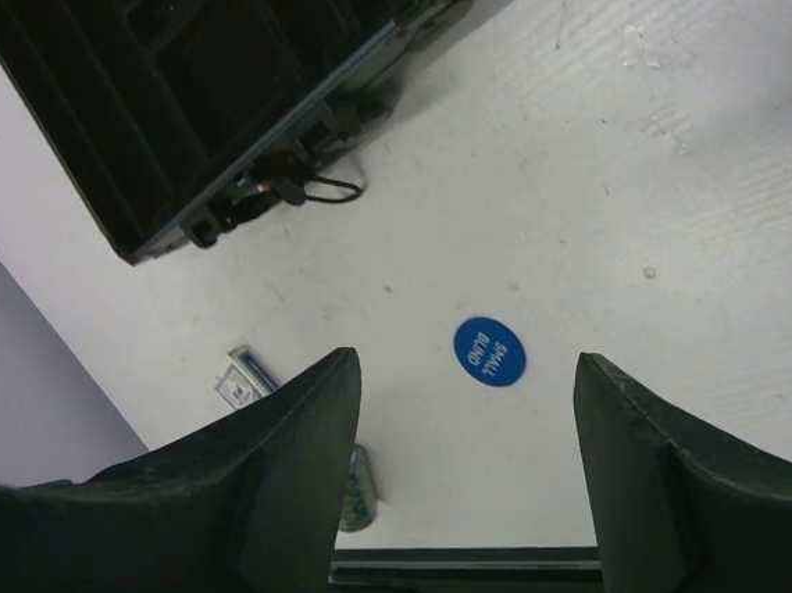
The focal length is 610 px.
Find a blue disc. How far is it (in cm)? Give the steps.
Position in the image: (488, 349)
Edge pixels: (457, 330), (523, 374)
Size in the image = √((523 - 457)² + (374 - 330)²) = 79 px
Actual size ≈ 4.9 cm
Depth = focal length × actual size / size in the image = 610 × 4.9 / 79 = 37.8 cm
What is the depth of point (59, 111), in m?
0.392
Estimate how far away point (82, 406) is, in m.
0.746
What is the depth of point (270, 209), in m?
0.377
